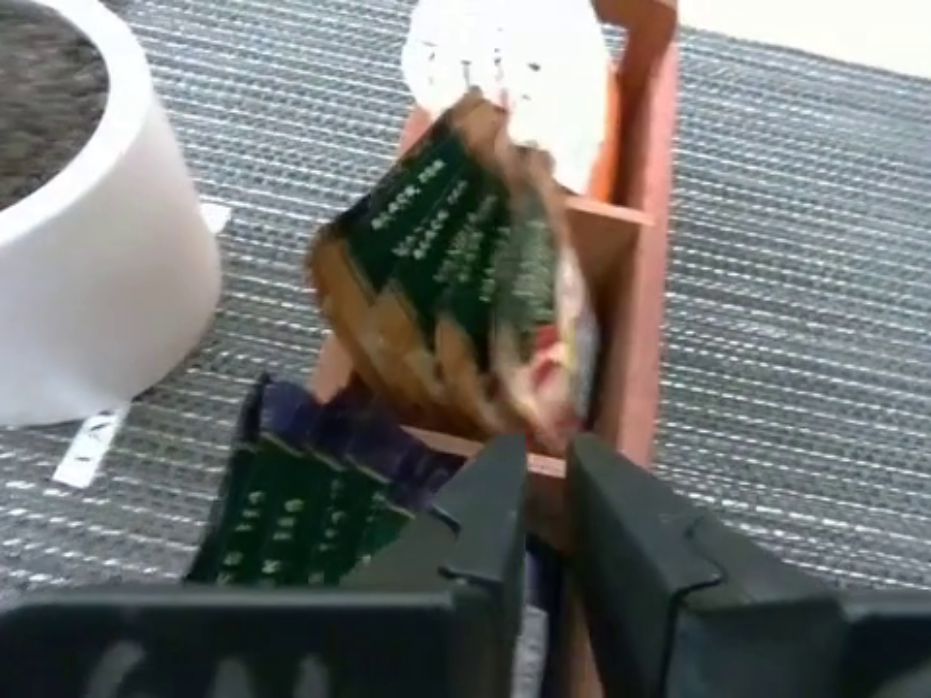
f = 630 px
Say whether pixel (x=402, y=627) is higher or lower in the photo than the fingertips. lower
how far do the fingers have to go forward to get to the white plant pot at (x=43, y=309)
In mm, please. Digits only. 37
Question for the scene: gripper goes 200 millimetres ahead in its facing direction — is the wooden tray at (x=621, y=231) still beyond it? no
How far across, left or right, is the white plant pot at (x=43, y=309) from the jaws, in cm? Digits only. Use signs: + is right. -11.2
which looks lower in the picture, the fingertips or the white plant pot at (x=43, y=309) the fingertips
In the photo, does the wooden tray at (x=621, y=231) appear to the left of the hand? no
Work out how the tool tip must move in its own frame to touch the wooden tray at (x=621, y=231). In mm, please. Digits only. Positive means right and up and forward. [23, 28, 79]
